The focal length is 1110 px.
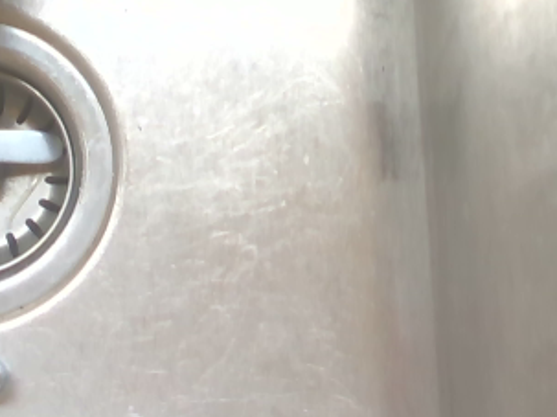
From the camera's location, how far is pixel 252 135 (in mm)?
382

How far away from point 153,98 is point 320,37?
0.201ft

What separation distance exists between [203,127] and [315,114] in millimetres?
39

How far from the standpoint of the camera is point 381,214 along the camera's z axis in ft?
1.247

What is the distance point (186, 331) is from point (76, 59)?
101mm

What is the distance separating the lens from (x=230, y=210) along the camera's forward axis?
14.99 inches

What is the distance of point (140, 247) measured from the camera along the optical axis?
379 millimetres

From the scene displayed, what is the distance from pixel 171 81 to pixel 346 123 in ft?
0.203

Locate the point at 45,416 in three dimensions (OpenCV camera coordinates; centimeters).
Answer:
(-7.8, 6.9, 37.6)

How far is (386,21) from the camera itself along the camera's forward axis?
377mm

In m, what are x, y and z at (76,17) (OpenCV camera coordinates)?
(-0.070, -0.066, 0.379)

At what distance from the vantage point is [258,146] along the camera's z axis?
382 millimetres

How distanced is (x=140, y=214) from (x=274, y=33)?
0.077m

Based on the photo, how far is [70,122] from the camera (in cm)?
37.9

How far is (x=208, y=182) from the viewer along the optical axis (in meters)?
0.381

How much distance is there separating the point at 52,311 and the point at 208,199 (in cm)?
6.5

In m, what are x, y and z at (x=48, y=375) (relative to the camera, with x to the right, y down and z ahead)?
(-0.077, 0.056, 0.377)

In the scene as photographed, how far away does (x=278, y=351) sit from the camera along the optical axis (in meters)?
0.381
